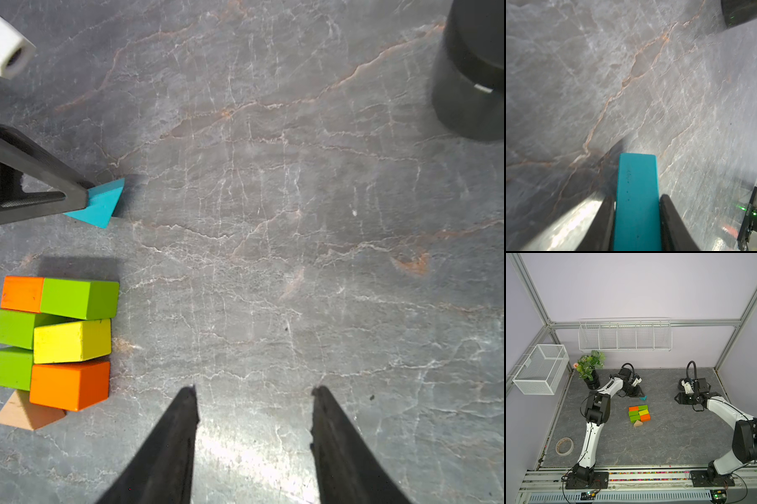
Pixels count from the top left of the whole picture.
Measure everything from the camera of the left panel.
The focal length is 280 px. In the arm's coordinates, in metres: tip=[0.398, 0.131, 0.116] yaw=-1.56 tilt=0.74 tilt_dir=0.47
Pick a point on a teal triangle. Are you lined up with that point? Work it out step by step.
Teal triangle: at (101, 203)
Spot straight below the gripper: (309, 354)
Error right in the picture ≈ -0.162 m
Error up in the picture ≈ 0.106 m
Picture right, in the arm's axes = (cos(yaw), sin(yaw)) = (cos(-1.56), sin(-1.56)) = (0.011, -1.000)
Picture up, in the arm's axes = (-sin(yaw), cos(yaw)) = (1.000, 0.011)
Move = error right × picture right + error up × picture up = -0.162 × (0.011, -1.000) + 0.106 × (1.000, 0.011) = (0.104, 0.163) m
Target = tip + move = (0.398, 0.131) + (0.104, 0.163) = (0.502, 0.294) m
Distance to move = √(0.104² + 0.163²) = 0.193 m
Lined up (within 0.02 m)? 0.193 ≥ 0.02, so no
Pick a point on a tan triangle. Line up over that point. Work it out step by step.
Tan triangle: at (26, 415)
Spot straight below the gripper: (309, 354)
Error right in the picture ≈ -0.237 m
Error up in the picture ≈ -0.059 m
Picture right, in the arm's axes = (cos(yaw), sin(yaw)) = (cos(-1.56), sin(-1.56)) = (0.011, -1.000)
Picture up, in the arm's axes = (-sin(yaw), cos(yaw)) = (1.000, 0.011)
Move = error right × picture right + error up × picture up = -0.237 × (0.011, -1.000) + (-0.059) × (1.000, 0.011) = (-0.062, 0.236) m
Target = tip + move = (0.398, 0.131) + (-0.062, 0.236) = (0.336, 0.367) m
Distance to move = √((-0.062)² + 0.236²) = 0.244 m
Lined up to begin with (within 0.02 m)? 0.244 ≥ 0.02, so no
